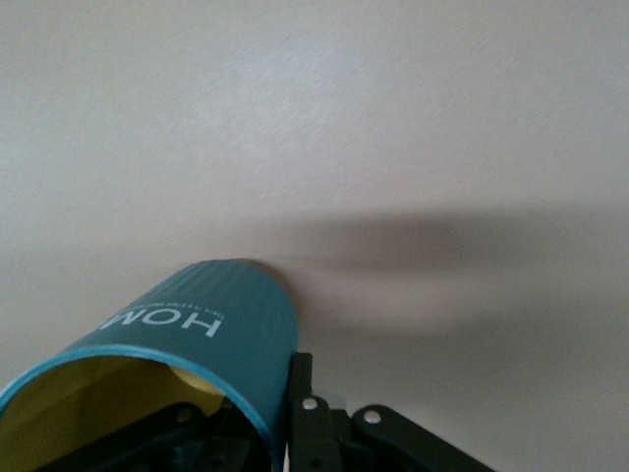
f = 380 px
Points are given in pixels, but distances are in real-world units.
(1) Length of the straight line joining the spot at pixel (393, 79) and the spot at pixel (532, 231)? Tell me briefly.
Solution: About 0.097 m, straight-line.
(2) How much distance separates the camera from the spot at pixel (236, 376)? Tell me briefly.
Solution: Estimated at 0.105 m.
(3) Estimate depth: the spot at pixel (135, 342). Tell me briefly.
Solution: It's about 0.101 m away.
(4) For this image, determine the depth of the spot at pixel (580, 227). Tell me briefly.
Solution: About 0.177 m from the camera.
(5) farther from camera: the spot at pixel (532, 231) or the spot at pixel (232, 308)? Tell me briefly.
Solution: That's the spot at pixel (532, 231).
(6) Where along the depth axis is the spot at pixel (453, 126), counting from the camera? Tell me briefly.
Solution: The camera is 0.176 m from the spot at pixel (453, 126).
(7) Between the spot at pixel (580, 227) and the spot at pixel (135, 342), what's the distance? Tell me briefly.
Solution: Estimated: 0.191 m.
